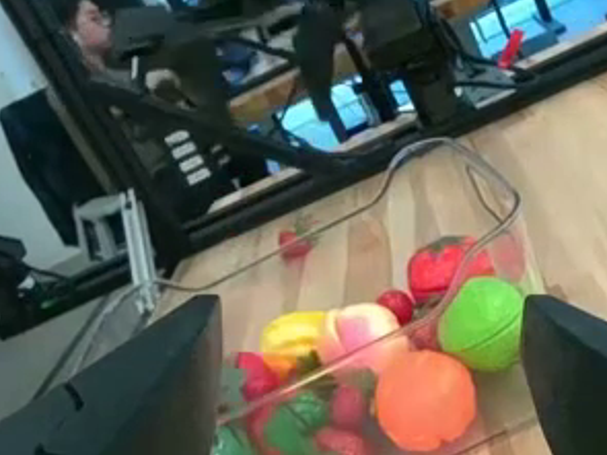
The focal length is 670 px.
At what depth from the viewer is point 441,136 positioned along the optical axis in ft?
2.44

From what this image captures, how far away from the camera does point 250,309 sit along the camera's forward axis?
60.8cm

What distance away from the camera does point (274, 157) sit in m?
0.77

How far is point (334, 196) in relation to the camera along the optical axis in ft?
2.52

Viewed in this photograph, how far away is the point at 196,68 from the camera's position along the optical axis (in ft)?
1.37

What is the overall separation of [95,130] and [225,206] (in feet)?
0.62

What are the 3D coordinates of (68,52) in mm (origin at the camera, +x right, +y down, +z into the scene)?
(-257, -192, 738)

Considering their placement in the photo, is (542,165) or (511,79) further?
(511,79)

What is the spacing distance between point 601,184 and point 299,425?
31.6cm

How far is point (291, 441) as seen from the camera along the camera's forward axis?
1.042ft

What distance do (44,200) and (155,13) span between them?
2.83m

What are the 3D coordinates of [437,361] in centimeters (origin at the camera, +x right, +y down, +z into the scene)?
(6.1, 6.1, 30.7)

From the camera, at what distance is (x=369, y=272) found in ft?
1.82

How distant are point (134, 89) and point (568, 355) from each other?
2.333 ft

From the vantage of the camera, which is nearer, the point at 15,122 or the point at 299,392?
the point at 299,392

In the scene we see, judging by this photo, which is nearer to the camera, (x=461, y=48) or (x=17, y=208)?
(x=461, y=48)

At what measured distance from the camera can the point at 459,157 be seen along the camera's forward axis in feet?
2.21
